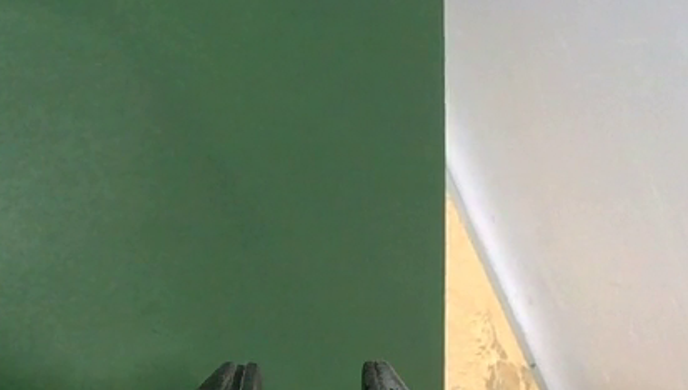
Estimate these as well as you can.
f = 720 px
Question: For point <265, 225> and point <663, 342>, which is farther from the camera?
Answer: Point <663, 342>

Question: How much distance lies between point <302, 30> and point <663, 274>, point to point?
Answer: Around 11.2 inches

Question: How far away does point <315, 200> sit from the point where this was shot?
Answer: Around 9.5 inches

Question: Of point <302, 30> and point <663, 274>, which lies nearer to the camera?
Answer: Point <302, 30>

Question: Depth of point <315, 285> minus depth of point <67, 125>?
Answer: Around 2.2 inches

